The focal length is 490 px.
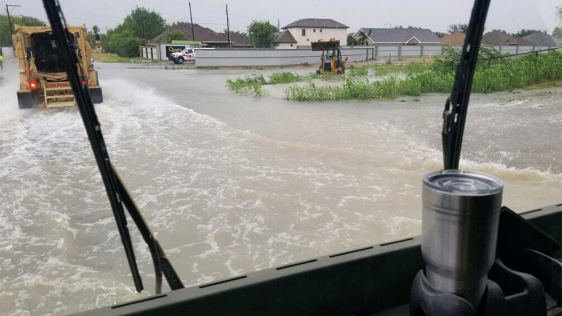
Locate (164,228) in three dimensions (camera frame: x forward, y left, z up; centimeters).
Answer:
(515, 123, -75)

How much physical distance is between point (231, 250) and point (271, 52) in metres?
32.2

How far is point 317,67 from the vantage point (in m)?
34.5

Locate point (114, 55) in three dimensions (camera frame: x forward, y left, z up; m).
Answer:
(35.31, 12.11, 7.50)

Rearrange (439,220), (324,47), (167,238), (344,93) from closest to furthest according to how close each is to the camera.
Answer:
(439,220), (167,238), (344,93), (324,47)

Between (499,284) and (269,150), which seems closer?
(499,284)

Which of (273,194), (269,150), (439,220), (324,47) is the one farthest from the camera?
(324,47)

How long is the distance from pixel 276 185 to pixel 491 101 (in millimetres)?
8605

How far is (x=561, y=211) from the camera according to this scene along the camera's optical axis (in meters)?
2.14

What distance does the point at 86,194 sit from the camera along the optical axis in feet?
20.8

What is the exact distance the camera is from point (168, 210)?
566 cm

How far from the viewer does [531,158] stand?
7.45m

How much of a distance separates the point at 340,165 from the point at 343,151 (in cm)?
80

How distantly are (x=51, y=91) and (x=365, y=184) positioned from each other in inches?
395

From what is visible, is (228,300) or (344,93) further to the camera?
(344,93)

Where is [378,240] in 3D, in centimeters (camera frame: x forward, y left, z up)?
(476, -95, -81)

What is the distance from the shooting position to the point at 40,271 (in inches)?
167

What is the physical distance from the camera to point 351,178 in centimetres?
686

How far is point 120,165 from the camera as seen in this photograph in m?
7.77

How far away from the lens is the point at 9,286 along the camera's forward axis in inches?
156

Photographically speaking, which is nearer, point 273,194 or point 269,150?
point 273,194

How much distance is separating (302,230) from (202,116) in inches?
315

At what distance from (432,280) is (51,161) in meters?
8.10
